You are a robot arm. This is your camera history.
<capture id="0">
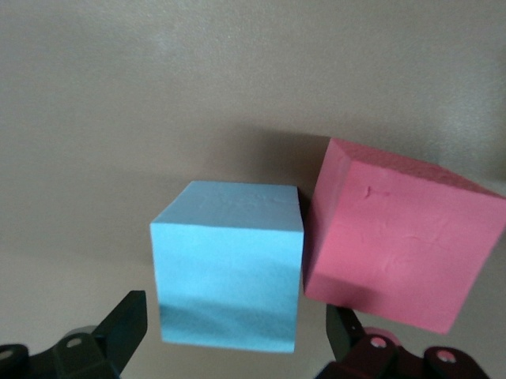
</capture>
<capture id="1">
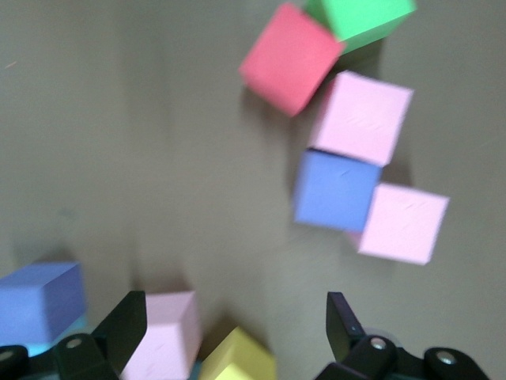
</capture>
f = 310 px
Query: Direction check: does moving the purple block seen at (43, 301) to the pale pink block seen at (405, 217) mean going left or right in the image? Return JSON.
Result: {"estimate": "right"}
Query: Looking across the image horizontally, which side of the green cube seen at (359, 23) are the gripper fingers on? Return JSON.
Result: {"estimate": "left"}
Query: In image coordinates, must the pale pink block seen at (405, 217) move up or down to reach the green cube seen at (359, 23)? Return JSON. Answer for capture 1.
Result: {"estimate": "up"}
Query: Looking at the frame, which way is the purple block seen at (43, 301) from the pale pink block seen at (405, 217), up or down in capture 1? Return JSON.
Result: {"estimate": "down"}
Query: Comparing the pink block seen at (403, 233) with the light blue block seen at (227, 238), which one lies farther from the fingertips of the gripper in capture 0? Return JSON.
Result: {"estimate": "pink block"}
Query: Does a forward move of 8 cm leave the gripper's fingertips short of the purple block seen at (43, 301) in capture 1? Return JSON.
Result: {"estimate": true}
